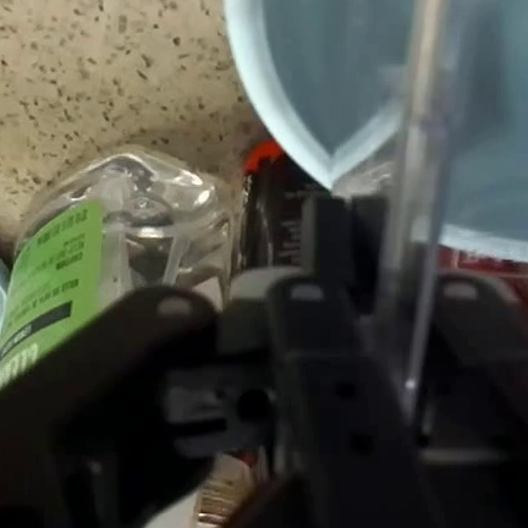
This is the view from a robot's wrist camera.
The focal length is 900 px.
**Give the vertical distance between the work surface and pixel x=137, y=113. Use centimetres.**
0.0

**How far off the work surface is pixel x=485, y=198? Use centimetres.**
8.3

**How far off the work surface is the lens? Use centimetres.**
21.3

